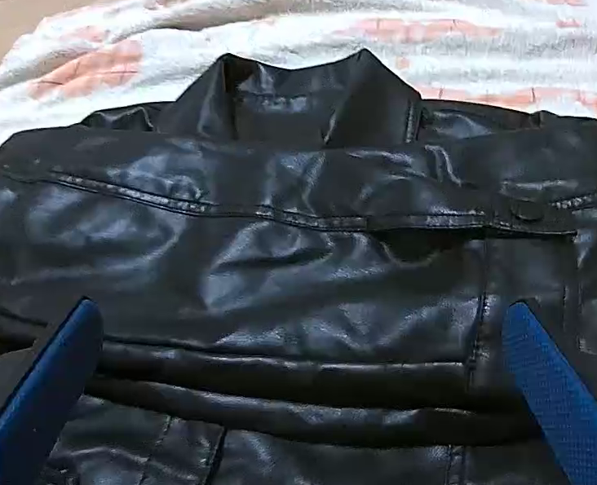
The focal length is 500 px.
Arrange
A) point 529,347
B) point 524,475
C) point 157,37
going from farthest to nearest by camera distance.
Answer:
point 157,37 → point 524,475 → point 529,347

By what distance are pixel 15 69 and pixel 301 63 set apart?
35.1 centimetres

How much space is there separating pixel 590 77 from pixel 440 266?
0.268 meters

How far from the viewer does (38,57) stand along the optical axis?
499mm

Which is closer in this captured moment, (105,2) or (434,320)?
(434,320)

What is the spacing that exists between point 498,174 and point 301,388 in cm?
15.1

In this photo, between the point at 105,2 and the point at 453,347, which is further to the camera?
the point at 105,2

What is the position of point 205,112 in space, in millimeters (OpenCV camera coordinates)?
(-70, -96, 358)

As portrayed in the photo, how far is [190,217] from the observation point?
27.7cm

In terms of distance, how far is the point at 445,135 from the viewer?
319 mm

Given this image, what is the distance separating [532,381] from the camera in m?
0.105

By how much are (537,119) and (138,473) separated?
0.323 meters

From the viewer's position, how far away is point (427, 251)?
0.230m

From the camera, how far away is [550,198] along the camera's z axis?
240 mm

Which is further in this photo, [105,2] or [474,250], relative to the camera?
[105,2]

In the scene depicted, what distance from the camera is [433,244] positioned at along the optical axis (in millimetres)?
231

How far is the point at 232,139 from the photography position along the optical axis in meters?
0.343

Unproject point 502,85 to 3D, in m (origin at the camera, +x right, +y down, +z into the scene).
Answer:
(0.167, -0.124, 0.369)

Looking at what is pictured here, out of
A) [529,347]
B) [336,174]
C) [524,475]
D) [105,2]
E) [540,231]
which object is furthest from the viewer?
[105,2]

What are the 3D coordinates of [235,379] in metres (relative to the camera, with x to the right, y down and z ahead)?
(-0.028, 0.062, 0.217)

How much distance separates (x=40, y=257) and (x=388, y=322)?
204 mm

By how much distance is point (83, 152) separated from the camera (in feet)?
1.056
